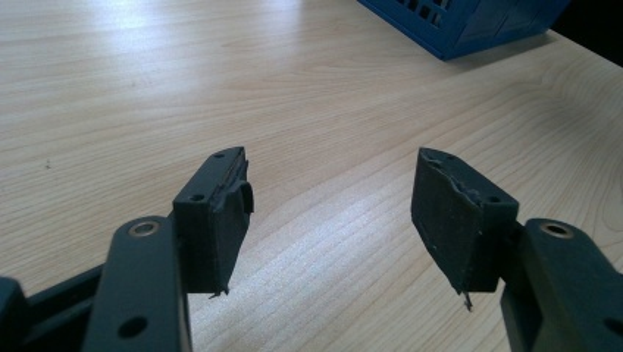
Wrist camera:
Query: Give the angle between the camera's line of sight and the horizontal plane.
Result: ~50 deg
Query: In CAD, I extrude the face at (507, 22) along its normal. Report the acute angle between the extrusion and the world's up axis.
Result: ~90 deg
